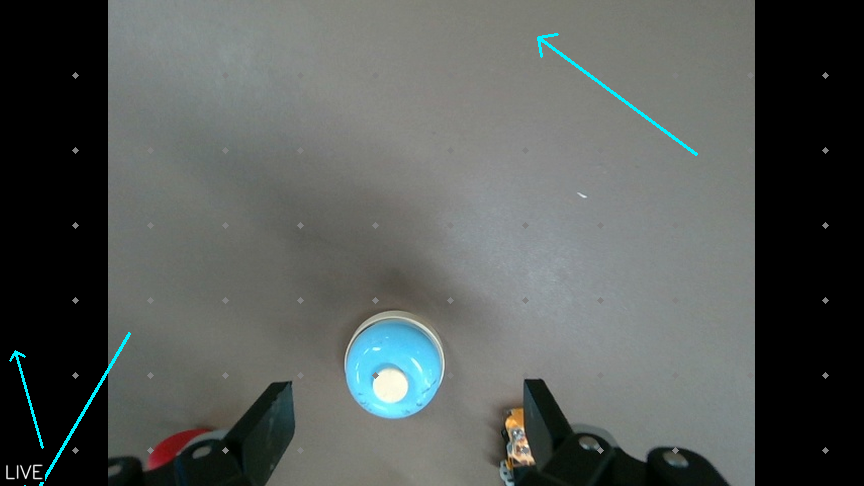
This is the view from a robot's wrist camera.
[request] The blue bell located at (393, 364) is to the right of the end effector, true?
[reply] no
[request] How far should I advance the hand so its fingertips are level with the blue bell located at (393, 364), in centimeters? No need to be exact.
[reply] 6 centimeters
